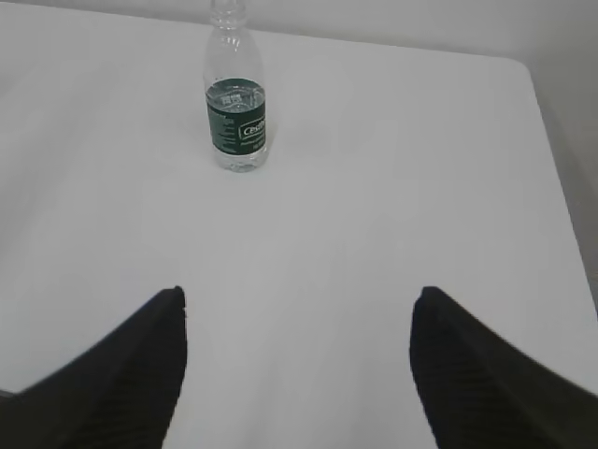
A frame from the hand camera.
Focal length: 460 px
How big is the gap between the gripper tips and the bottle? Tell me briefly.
My estimate: 34.2 cm.

